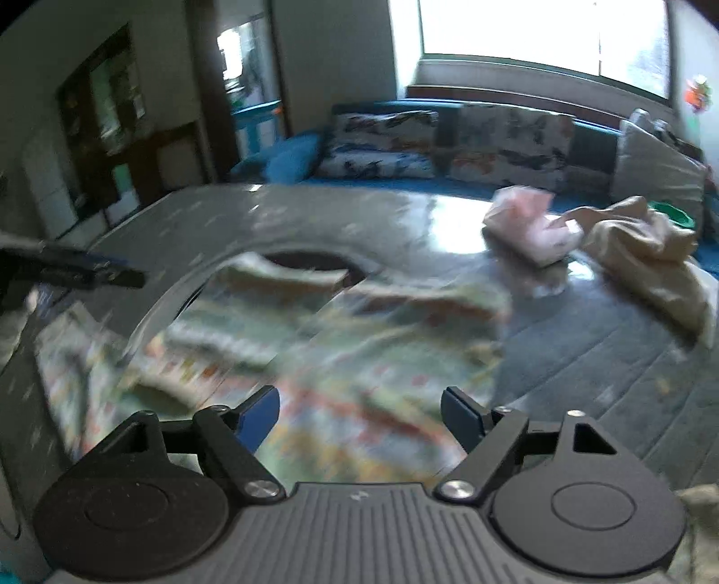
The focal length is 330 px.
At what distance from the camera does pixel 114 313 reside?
36.9 centimetres

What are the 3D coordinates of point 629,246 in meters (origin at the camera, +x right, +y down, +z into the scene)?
(0.359, -0.081, 0.334)

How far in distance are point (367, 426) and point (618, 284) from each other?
35.9cm

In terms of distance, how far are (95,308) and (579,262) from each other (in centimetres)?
68.7

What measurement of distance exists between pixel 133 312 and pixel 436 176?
63.14 inches

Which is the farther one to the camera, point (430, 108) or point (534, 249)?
point (430, 108)

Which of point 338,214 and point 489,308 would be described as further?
point 338,214

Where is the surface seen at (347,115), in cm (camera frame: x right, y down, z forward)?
(-8.2, -114.2, 176.1)

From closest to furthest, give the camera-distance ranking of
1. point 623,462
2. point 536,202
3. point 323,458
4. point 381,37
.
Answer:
point 623,462 → point 323,458 → point 536,202 → point 381,37

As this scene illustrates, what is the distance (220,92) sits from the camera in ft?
7.581

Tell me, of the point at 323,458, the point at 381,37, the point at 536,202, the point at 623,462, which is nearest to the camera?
the point at 623,462

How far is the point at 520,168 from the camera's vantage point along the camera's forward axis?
4.838ft

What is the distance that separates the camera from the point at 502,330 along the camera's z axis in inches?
10.80

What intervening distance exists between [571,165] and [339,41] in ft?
5.195

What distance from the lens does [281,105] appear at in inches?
81.44

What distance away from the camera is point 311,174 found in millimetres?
1765

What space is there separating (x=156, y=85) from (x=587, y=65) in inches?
149.21

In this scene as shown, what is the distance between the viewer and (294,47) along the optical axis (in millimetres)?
1721

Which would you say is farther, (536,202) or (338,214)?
(338,214)

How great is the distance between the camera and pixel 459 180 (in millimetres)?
1580

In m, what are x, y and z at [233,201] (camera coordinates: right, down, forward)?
(-0.261, -0.215, 0.625)

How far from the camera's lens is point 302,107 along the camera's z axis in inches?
78.43

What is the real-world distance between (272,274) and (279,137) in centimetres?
402.6
